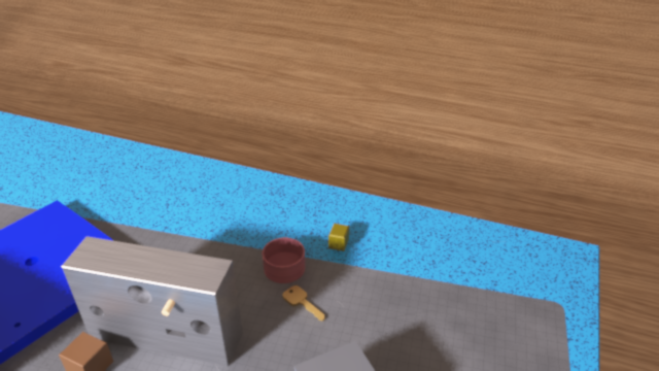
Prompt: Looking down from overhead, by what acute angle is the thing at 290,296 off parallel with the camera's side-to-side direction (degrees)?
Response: 46

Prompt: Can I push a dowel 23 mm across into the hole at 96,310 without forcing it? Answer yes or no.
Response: No

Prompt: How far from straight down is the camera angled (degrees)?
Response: 53

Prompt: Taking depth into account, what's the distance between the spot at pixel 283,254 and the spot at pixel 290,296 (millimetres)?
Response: 55

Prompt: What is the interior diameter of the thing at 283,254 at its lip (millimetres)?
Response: 37

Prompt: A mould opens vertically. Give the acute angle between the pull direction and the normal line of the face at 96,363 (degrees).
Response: 90

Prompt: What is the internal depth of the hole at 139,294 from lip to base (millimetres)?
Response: 10

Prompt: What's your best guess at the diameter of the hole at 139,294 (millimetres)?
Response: 19

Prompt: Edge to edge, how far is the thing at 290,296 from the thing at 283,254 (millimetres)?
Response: 8

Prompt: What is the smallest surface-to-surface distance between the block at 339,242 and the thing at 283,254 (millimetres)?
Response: 30

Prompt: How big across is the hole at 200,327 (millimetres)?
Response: 17

